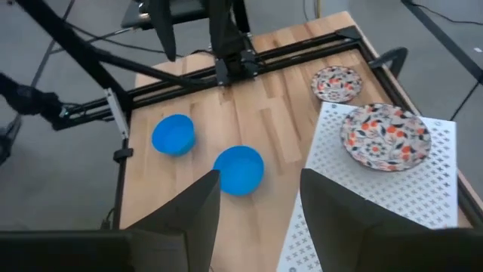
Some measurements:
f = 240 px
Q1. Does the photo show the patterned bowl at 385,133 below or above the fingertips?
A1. The patterned bowl at 385,133 appears above the fingertips in the photo.

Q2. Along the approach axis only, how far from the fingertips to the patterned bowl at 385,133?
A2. About 27 cm along the axis.

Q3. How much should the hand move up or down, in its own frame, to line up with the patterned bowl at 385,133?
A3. The gripper should go 7 cm down.

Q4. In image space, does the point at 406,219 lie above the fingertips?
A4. No.

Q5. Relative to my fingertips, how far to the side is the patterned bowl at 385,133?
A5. Looks like 22 cm right.

